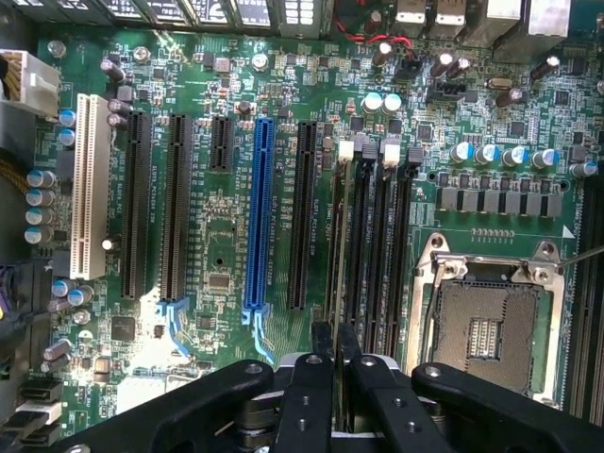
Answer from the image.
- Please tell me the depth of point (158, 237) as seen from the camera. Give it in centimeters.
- 18.3 cm.
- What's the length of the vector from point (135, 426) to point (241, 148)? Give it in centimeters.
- 13.3 cm.
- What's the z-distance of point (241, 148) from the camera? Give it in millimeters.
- 182 mm.
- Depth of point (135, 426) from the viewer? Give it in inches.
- 3.0 in.
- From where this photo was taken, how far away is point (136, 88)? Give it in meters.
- 0.180 m.
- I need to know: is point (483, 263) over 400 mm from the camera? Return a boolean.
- False
